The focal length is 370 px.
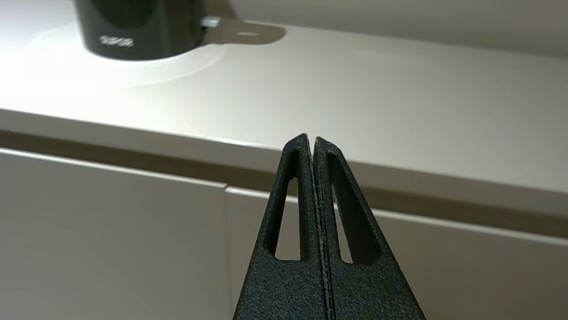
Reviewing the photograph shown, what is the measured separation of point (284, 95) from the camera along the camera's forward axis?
366mm

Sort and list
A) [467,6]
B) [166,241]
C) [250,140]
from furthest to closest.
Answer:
[467,6] > [166,241] > [250,140]

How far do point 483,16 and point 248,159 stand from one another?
1.289 ft

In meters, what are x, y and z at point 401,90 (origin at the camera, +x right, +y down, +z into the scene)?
(0.120, -0.071, 0.384)

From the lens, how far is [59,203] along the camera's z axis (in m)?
0.373

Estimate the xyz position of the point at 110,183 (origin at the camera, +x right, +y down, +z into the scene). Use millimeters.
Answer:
(-162, 22, 345)

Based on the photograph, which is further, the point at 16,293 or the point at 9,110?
the point at 16,293

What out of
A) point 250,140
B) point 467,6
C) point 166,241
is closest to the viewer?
point 250,140

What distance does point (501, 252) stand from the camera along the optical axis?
1.047 ft

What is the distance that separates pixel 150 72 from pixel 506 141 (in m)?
0.348

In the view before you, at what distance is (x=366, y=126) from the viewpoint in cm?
33.2

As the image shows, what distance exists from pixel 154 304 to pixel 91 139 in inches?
9.33

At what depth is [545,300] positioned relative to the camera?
34.5cm

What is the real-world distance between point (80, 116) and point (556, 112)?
1.474 feet

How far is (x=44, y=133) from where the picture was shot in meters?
0.332

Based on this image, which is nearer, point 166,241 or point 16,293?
point 166,241

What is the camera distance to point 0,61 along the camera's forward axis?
1.284 feet

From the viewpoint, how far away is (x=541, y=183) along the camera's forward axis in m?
0.287

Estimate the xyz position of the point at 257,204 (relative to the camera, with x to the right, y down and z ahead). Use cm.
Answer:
(-2.4, 3.9, 33.0)

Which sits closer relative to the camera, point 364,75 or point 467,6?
point 364,75

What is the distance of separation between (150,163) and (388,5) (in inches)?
14.91

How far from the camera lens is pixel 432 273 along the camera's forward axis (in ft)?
1.146
